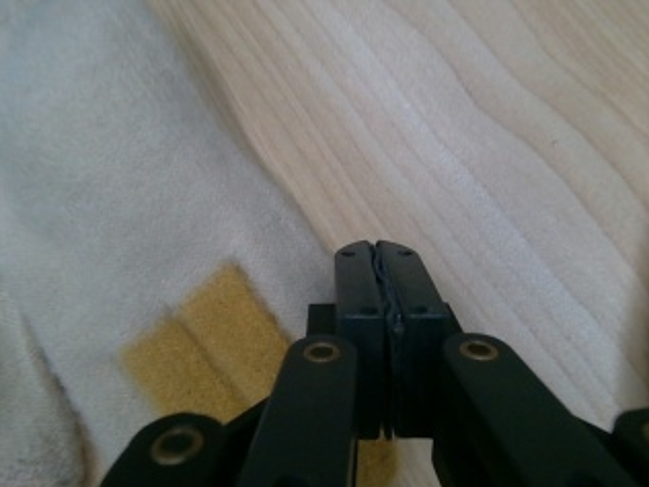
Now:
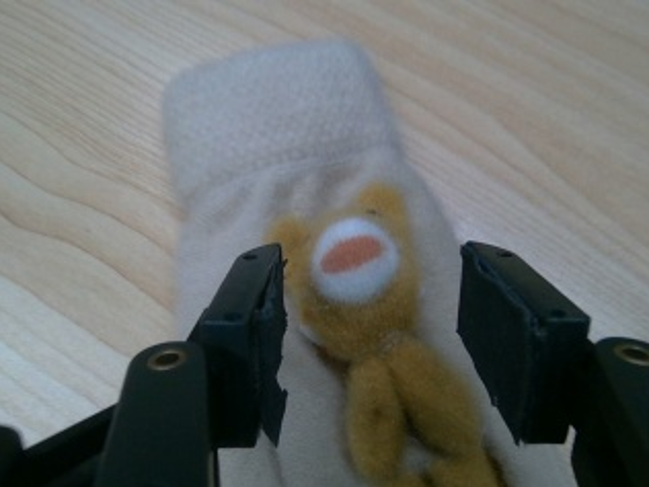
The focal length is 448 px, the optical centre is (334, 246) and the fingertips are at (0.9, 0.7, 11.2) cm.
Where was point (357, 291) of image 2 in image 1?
out of view
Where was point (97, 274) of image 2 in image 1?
[559, 197]
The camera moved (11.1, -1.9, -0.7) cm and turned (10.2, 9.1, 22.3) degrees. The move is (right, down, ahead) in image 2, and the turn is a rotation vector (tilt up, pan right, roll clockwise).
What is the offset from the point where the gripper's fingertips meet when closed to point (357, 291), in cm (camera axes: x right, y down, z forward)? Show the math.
In image 1: out of view, so can't triangulate
Estimated depth ~ 11.9 cm
Right of the camera = (x - centre x) * depth / focal length = (357 - 334) * 11.9 / 448 = 0.6 cm
Down from the camera = (y - centre y) * depth / focal length = (291 - 246) * 11.9 / 448 = 1.2 cm
From the fingertips = (right, down, depth) - fingertips = (0.6, 1.2, 11.9) - (0.9, 0.7, 11.2) = (-0.3, 0.5, 0.7) cm
Between the fingers? yes
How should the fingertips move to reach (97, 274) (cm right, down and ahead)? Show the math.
In image 1: (559, 197)
Lens distortion: small
With the camera's turn undone = (559, 197) rotated by (-10.2, -9.1, -22.3) degrees = (457, 213)
Parallax in x = 457 - 97 = 360 px
Pixels from centre = 457 - 334 = 123 px
Depth = (focal length * move right - pixels from centre * move ahead) / parallax = (448 * 11.1 - 123 * (-0.7)) / 360 = (4972.8 - (-86.1)) / 360 = 5058.9 / 360 = 14.1 cm
Right of the camera = (x - centre x) * depth / focal length = (97 - 334) * 14.1 / 448 = -7.5 cm
Down from the camera = (y - centre y) * depth / focal length = (274 - 246) * 14.1 / 448 = 0.9 cm
From the fingertips = (right, down, depth) - fingertips = (-7.5, 0.9, 14.1) - (0.9, 0.7, 11.2) = (-8.4, 0.2, 2.9) cm
Between the fingers? no
